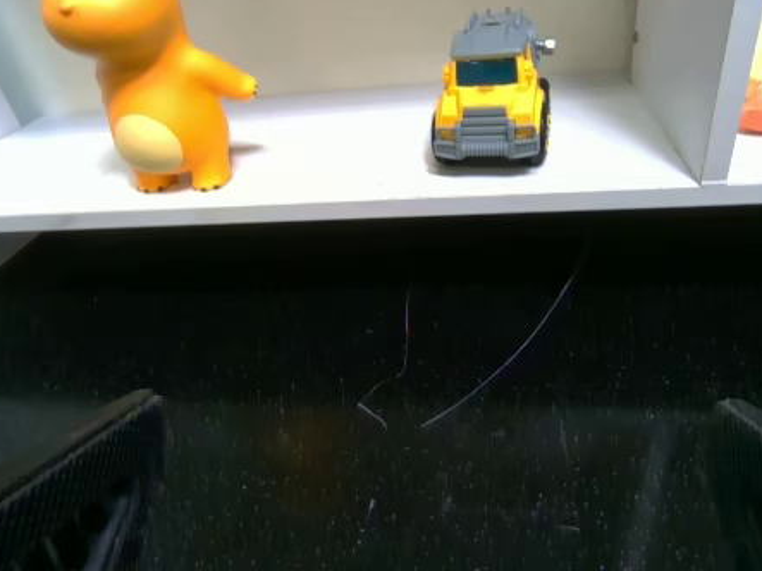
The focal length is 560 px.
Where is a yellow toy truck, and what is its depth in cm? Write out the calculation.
Position in the image: (492, 104)
Edge pixels: (489, 156), (498, 12)
Span in the image = sqrt((498 - 489)^2 + (156 - 12)^2) = 144 px
Physical span: about 7.9 cm
Depth = focal length * physical span / span in the image = 560 * 7.9 / 144 = 30.7 cm
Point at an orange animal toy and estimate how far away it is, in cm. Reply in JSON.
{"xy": [110, 9], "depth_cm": 27.1}
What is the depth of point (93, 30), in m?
0.273
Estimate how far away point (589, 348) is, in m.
0.326
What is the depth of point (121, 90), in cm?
30.5
